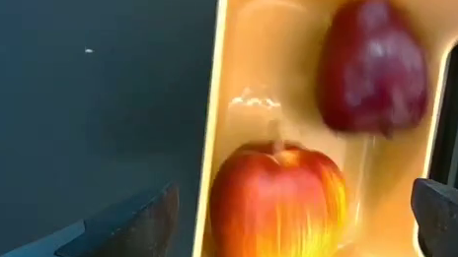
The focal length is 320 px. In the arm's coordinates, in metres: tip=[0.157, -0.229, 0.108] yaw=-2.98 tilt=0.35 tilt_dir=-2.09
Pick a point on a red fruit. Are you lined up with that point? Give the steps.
Red fruit: pixel (371, 89)
Going straight down, the gripper lands at: (265, 165)
Gap right in the picture ~ 0.063 m
Gap up in the picture ~ 0.041 m
Picture right, in the arm's axes = (cos(yaw), sin(yaw)) = (cos(-2.98), sin(-2.98)) = (-0.987, -0.161)
Picture up, in the arm's axes = (-sin(yaw), cos(yaw)) = (0.161, -0.987)
Move = gap right * picture right + gap up * picture up = 0.063 * (-0.987, -0.161) + 0.041 * (0.161, -0.987) = (-0.056, -0.051) m
Target = tip + move = (0.157, -0.229) + (-0.056, -0.051) = (0.101, -0.280) m
Length of the move = sqrt((-0.056)**2 + (-0.051)**2) = 0.076 m
Lined up (within 0.02 m)? 0.076 >= 0.02, so no
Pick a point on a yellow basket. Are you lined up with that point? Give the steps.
Yellow basket: pixel (279, 0)
Going straight down, the gripper lands at: (265, 165)
Gap right in the picture ~ 0.021 m
Gap up in the picture ~ 0.105 m
Picture right, in the arm's axes = (cos(yaw), sin(yaw)) = (cos(-2.98), sin(-2.98)) = (-0.987, -0.161)
Picture up, in the arm's axes = (-sin(yaw), cos(yaw)) = (0.161, -0.987)
Move = gap right * picture right + gap up * picture up = 0.021 * (-0.987, -0.161) + 0.105 * (0.161, -0.987) = (-0.004, -0.107) m
Target = tip + move = (0.157, -0.229) + (-0.004, -0.107) = (0.153, -0.336) m
Length of the move = sqrt((-0.004)**2 + (-0.107)**2) = 0.107 m
Lined up (within 0.02 m)? 0.107 >= 0.02, so no
